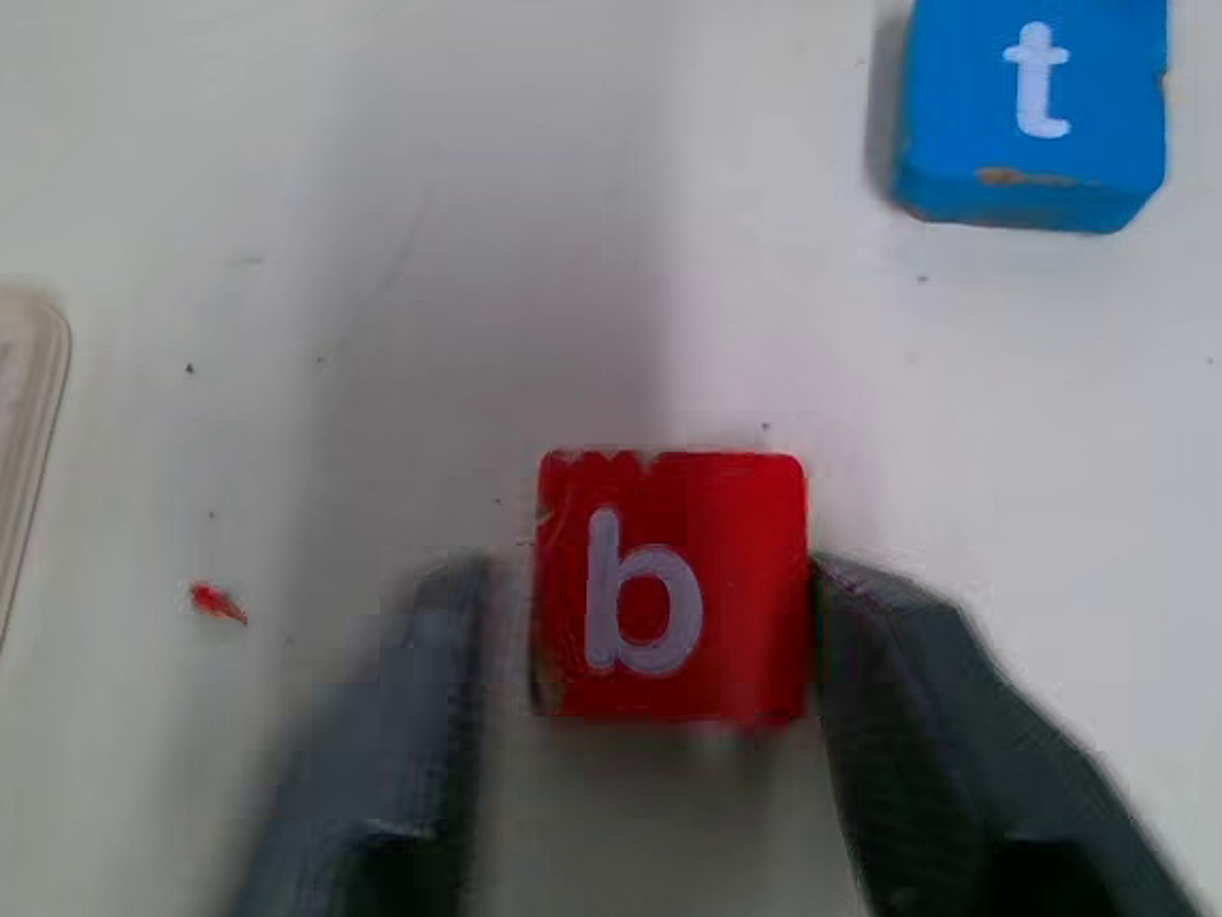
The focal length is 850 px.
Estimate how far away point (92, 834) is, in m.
0.11
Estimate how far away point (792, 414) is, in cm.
11.4
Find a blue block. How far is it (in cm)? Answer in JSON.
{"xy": [1033, 105], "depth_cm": 10.9}
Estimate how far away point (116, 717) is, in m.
0.11
